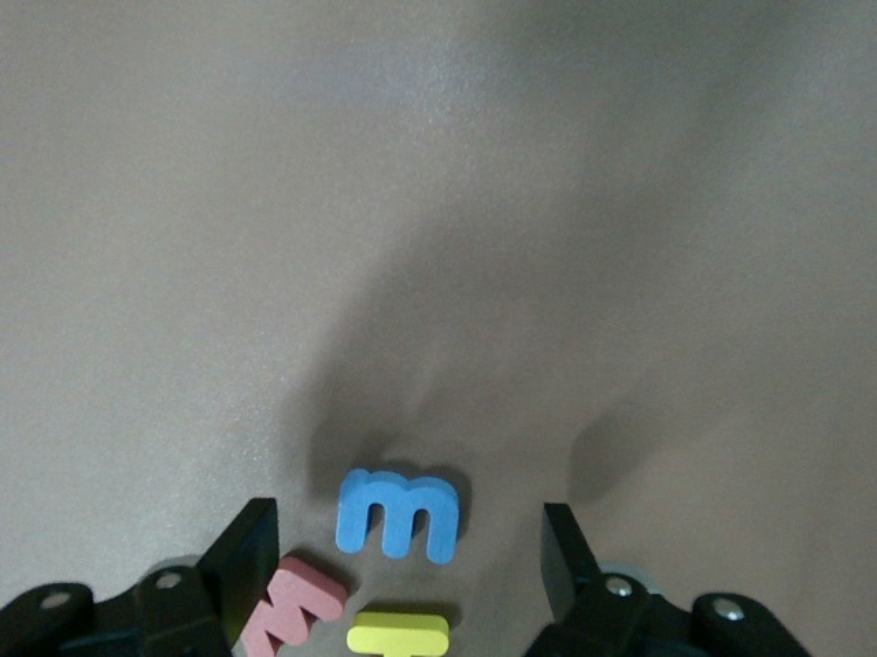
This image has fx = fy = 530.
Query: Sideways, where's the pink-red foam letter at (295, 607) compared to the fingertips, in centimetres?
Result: 3.5 centimetres left
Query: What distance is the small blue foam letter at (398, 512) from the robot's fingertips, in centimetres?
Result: 1.2 centimetres
